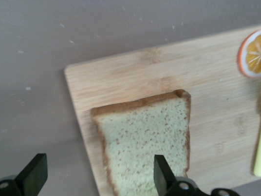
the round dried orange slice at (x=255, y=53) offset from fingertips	182 mm to the right; 97 mm up; 71 mm forward
